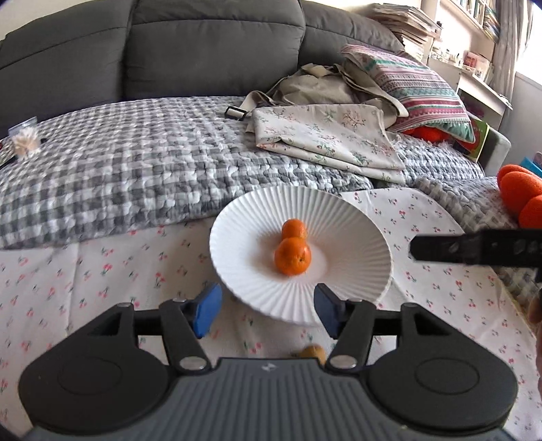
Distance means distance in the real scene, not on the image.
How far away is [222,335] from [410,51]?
1.358m

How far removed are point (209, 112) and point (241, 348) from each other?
1.818ft

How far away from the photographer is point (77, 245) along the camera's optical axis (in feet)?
0.916

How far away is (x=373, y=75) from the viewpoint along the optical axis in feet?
1.964

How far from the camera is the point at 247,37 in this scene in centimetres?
65.6

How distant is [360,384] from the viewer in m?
0.051

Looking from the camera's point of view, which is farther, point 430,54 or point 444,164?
point 430,54

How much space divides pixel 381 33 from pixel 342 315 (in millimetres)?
1205

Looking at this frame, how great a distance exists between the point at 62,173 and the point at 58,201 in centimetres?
5.2

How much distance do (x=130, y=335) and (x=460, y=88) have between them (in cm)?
164.5

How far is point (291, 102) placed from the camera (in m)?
0.602

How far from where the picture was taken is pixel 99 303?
23.1 cm

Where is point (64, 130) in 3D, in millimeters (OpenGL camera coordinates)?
(-510, 229, -448)

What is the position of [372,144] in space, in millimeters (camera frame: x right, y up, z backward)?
(222, 167, -508)

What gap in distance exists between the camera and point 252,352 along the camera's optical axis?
0.723 ft

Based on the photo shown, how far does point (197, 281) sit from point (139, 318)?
199 mm

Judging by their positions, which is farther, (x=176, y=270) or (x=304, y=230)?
(x=304, y=230)

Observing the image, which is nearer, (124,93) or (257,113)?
(257,113)

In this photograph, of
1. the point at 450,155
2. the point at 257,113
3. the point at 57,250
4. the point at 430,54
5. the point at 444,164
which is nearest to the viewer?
the point at 57,250

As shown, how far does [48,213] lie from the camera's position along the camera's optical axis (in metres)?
0.261

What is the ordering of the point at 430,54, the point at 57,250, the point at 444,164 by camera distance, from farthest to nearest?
1. the point at 430,54
2. the point at 444,164
3. the point at 57,250

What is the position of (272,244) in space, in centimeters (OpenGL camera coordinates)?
(0.1, -3.0, -32.4)

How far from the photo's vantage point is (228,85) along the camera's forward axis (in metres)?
0.700
